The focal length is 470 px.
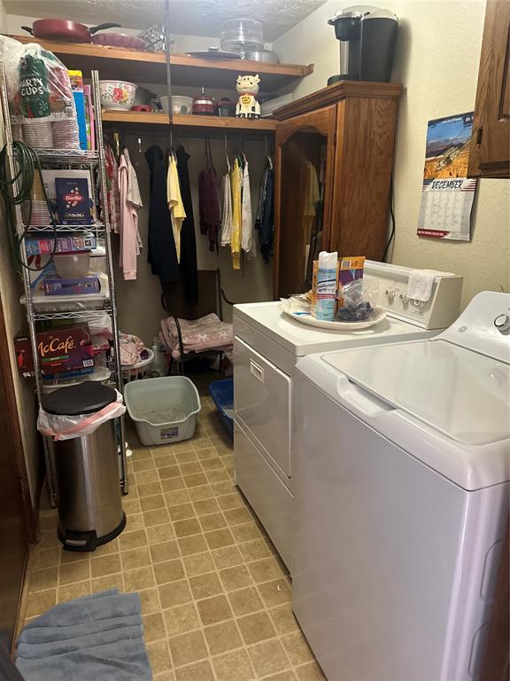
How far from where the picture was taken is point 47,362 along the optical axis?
2035 mm

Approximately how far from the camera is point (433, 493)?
0.87 metres

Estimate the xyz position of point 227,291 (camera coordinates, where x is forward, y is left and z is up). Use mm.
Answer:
(3811, 218, 397)

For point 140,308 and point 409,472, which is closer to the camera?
point 409,472

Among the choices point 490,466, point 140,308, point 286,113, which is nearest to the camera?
point 490,466

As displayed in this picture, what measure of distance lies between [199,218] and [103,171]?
1.58m

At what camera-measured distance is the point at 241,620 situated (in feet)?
5.38

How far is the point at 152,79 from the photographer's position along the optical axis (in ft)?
10.4

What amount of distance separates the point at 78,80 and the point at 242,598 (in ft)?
7.02

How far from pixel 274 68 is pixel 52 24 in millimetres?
1273

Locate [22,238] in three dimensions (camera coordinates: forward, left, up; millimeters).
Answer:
(1848, 910, 397)

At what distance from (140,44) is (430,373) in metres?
2.61

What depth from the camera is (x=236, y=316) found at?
202 centimetres

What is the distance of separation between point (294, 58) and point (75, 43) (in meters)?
1.36

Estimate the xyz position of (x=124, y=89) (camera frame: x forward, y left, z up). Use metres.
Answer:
(2.79, 0.77, 1.48)

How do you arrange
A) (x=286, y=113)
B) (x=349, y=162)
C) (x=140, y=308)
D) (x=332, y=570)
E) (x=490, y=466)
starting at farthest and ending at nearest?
(x=140, y=308), (x=286, y=113), (x=349, y=162), (x=332, y=570), (x=490, y=466)

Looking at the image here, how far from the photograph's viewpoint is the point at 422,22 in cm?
198

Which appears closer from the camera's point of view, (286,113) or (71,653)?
(71,653)

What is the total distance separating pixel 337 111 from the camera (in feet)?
7.03

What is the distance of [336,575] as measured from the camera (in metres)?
1.26

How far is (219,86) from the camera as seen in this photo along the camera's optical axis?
339cm

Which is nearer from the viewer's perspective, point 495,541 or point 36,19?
point 495,541

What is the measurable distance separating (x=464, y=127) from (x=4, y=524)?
2.17 meters
